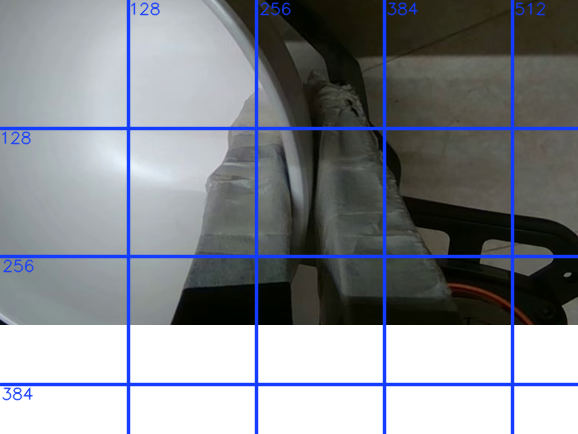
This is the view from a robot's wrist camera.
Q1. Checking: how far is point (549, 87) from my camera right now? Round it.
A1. About 0.58 metres.

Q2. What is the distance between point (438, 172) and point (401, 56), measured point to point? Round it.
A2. About 0.17 metres.

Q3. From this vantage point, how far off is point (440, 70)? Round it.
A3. About 0.60 metres.

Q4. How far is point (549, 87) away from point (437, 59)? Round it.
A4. About 0.13 metres.

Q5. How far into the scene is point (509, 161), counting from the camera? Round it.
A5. About 0.64 metres.

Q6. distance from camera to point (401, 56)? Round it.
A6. About 0.61 metres.

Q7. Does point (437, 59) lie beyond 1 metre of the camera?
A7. Nope.

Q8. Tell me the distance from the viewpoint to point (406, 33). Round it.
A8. About 0.59 metres.

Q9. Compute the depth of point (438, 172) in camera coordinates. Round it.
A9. About 0.67 metres.

